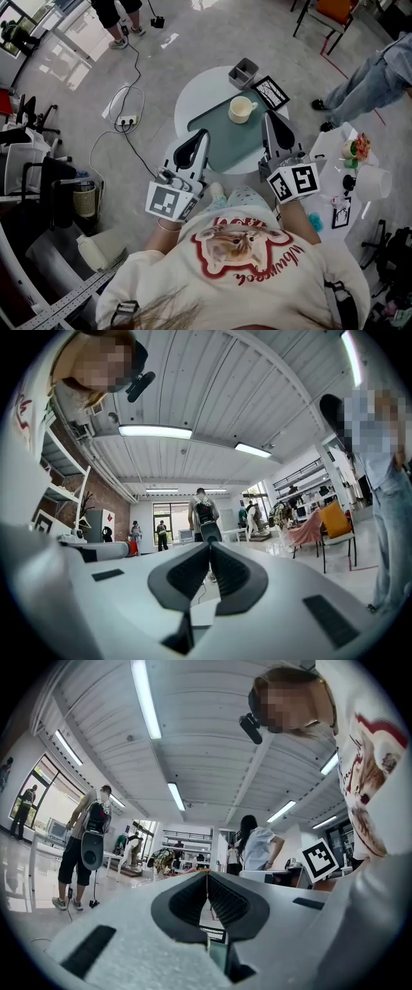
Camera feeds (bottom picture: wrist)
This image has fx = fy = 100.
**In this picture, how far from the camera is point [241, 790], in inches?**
93.3

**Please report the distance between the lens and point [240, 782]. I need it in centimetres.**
228.3

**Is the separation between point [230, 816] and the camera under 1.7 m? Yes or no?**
No

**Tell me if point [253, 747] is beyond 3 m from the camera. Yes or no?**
No

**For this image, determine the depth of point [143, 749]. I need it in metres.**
1.564

